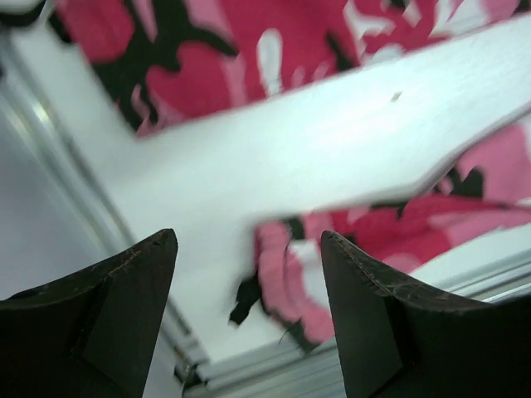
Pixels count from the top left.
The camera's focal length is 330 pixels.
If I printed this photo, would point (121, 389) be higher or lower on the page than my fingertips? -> Lower.
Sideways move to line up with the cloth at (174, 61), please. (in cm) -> 5.7 centimetres to the left.
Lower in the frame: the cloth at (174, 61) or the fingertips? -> The fingertips.
